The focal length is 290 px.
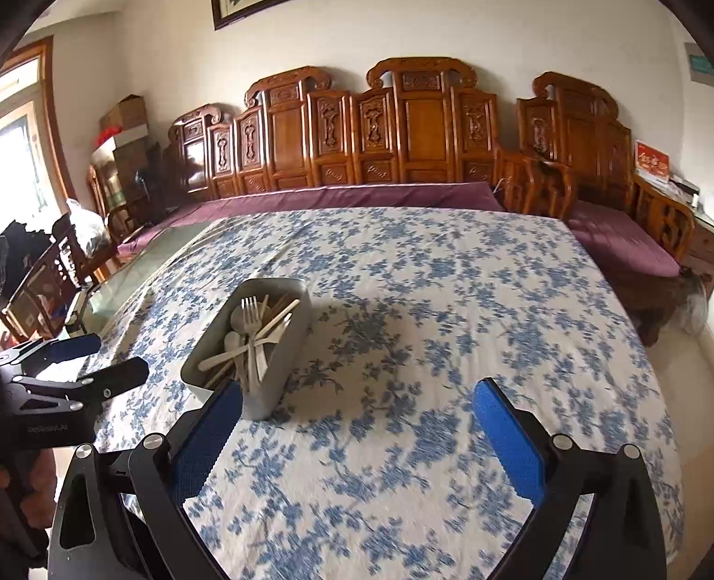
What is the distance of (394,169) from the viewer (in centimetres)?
126.2

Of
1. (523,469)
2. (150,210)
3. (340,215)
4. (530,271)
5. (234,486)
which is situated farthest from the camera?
(150,210)

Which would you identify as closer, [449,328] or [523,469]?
[523,469]

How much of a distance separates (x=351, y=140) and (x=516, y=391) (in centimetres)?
130.2

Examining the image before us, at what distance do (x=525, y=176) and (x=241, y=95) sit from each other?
1.529 metres

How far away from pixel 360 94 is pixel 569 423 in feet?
4.754

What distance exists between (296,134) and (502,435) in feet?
5.038

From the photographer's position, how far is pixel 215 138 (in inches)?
55.73

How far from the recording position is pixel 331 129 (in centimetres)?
125.4

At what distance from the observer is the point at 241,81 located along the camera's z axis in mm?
1223

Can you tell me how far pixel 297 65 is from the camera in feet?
3.723

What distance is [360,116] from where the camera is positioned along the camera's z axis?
3.929 ft

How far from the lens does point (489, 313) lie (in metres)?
0.386

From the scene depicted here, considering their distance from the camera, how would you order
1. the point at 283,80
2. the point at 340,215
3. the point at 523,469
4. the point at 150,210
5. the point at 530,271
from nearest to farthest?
the point at 523,469 → the point at 530,271 → the point at 340,215 → the point at 283,80 → the point at 150,210

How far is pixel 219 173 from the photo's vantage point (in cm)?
149.9

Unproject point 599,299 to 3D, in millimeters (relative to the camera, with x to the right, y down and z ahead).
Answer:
(431, 10, 371)

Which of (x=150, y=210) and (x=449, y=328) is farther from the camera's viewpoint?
(x=150, y=210)

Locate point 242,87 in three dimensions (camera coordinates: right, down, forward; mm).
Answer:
(-656, -1179, 1247)

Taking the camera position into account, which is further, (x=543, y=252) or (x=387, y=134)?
(x=387, y=134)

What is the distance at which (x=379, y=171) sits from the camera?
128.4 cm

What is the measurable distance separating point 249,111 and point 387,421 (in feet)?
5.450

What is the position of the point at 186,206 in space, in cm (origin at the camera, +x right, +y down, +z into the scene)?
(-112.2, -56.2, 158.5)

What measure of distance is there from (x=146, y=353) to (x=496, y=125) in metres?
1.482
